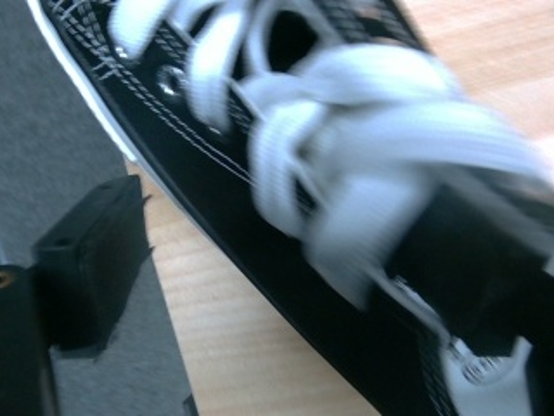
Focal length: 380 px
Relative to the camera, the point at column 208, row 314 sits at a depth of 0.15 metres.
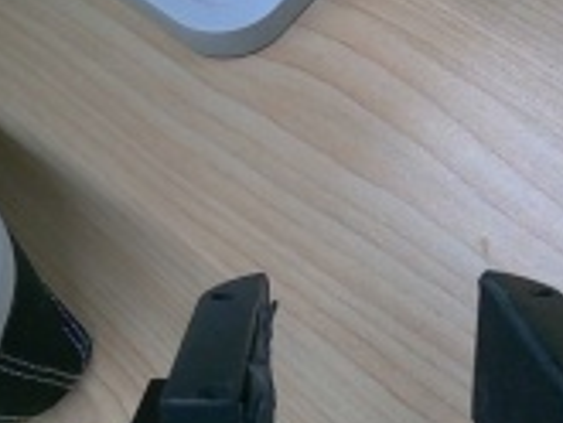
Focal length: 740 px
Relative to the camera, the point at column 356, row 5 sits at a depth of 0.23 metres.
